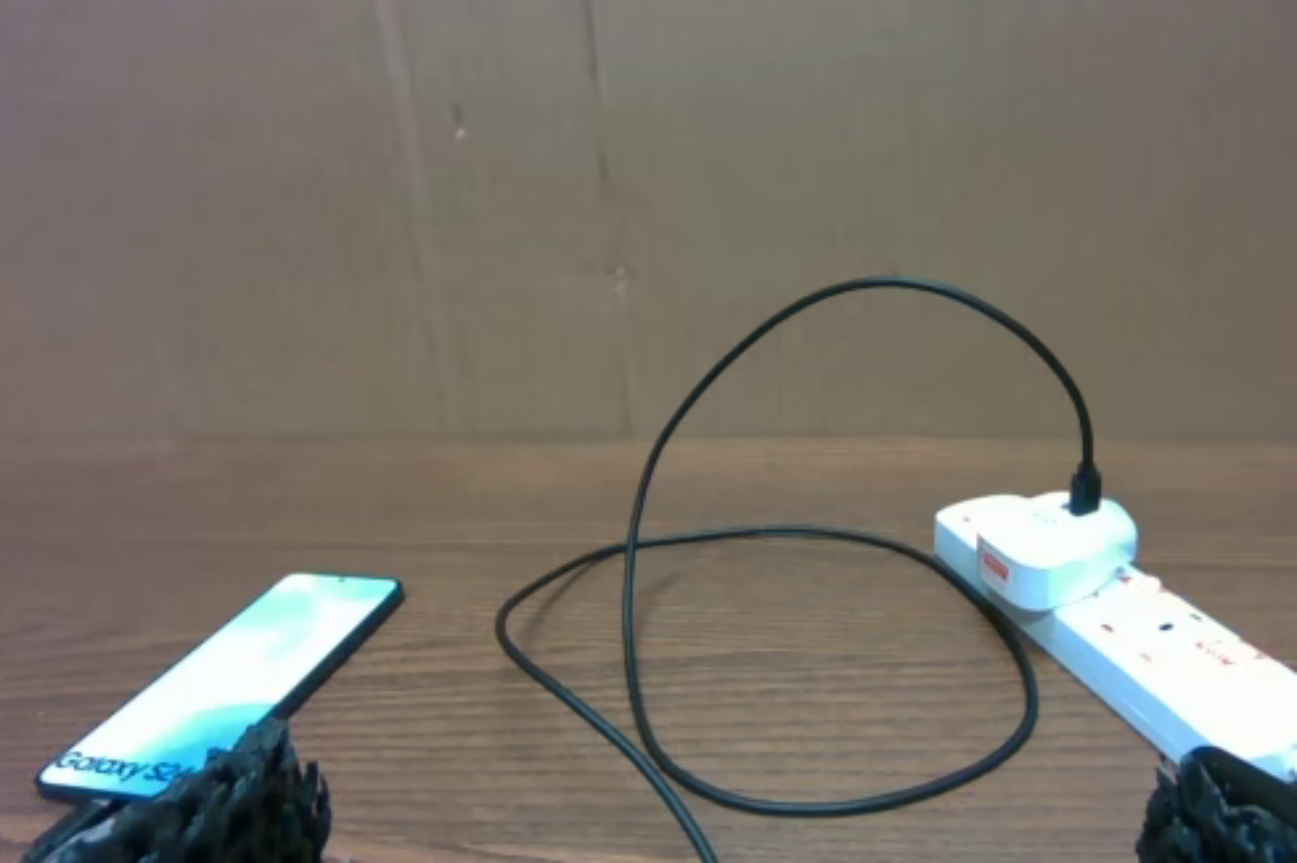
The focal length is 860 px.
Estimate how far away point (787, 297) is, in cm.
60.4
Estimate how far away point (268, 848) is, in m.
0.083
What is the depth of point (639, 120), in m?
0.567
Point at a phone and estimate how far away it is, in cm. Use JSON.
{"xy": [255, 671], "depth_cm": 40.4}
